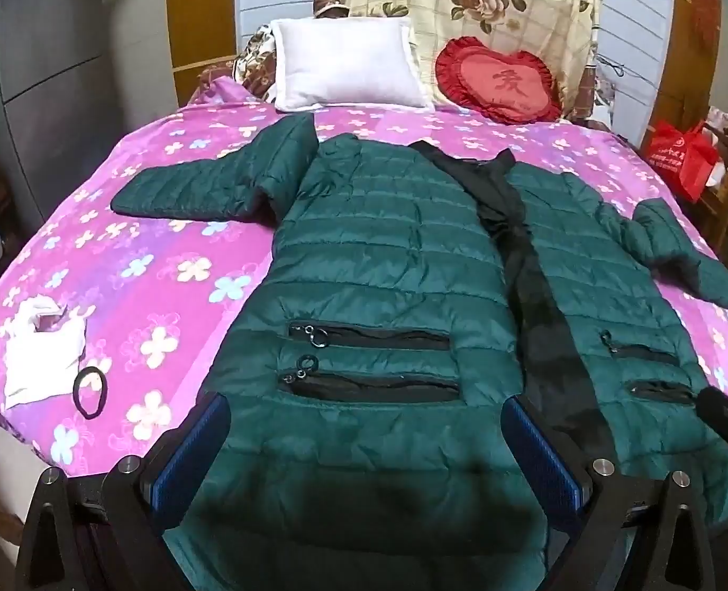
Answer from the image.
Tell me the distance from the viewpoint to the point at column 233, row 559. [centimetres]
11.1 cm.
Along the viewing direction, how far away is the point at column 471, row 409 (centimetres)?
17.1 cm.
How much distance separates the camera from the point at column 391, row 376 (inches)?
7.8 in.
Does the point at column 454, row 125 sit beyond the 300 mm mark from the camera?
Yes.
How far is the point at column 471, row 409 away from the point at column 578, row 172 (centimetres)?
66.6 cm.
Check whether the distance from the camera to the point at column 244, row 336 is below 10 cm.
No.
